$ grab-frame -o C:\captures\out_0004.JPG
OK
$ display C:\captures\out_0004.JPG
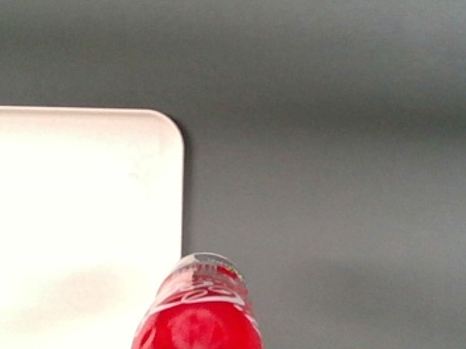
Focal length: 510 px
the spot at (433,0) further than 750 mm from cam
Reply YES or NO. NO
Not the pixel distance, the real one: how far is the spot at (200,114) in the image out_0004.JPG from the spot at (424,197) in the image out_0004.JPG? 223 mm
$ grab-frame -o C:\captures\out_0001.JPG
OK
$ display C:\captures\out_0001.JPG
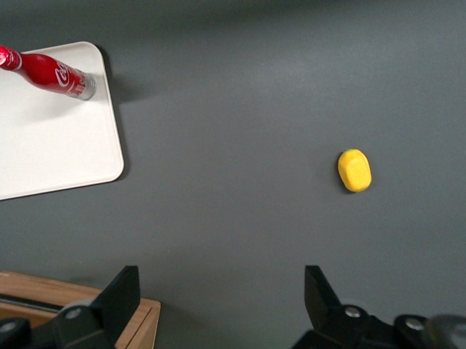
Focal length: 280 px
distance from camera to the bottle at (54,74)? 426 mm
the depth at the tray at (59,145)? 547 mm
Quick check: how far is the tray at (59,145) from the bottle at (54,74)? 169 mm
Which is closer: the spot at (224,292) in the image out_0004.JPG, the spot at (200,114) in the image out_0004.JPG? The spot at (224,292) in the image out_0004.JPG
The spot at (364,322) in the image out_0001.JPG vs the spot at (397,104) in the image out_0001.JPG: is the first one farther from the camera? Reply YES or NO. NO
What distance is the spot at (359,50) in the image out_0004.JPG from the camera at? 481 mm
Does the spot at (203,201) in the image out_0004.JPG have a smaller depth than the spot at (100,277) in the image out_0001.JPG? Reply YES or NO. YES
